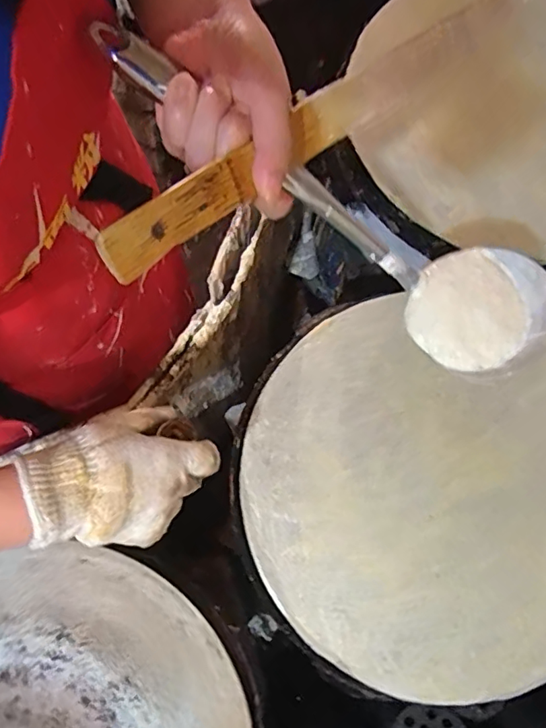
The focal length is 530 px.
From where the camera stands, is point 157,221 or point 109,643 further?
point 109,643

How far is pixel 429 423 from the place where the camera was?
1.680 feet

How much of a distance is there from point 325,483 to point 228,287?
297mm

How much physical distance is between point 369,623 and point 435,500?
0.424ft

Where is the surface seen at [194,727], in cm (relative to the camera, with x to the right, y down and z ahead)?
(-6.7, 31.2, 42.0)

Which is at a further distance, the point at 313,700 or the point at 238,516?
the point at 313,700

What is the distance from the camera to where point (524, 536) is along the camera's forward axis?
0.491 m

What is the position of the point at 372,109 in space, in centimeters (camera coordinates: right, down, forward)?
(6.4, -16.4, 37.0)

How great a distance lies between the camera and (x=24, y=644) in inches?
16.71

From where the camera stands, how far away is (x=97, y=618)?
440 millimetres

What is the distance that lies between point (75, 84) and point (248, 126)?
0.101 meters

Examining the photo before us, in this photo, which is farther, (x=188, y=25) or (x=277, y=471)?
(x=277, y=471)

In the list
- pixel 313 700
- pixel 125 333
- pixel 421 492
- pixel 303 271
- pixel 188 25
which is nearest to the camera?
pixel 188 25

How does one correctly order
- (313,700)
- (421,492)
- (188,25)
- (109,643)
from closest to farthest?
(188,25) → (109,643) → (421,492) → (313,700)

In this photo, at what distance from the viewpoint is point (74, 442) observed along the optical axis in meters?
0.361

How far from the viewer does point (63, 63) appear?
29.4 centimetres

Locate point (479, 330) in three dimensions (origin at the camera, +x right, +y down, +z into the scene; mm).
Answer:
(142, -22, 381)

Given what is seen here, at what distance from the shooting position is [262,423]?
509mm

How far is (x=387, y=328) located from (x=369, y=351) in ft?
0.098

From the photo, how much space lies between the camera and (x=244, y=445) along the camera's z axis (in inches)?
19.79

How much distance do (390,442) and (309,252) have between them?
0.482 meters

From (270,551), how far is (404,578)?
12.5cm

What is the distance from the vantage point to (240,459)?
0.499m
